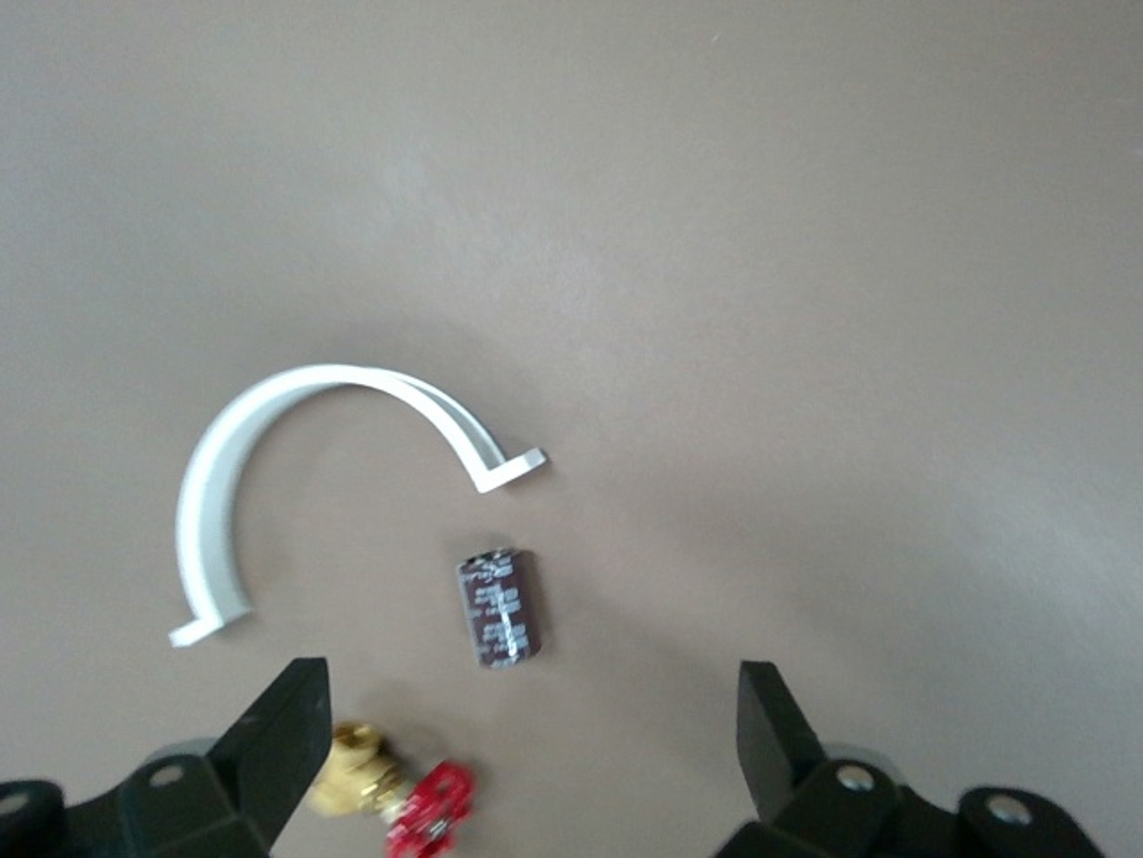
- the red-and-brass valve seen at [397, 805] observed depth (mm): 321
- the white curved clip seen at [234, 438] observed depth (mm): 333
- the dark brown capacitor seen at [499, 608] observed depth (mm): 301
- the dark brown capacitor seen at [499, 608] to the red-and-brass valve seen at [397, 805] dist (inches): 4.4
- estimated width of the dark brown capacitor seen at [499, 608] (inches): 1.1
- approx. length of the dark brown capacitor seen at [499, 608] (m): 0.049
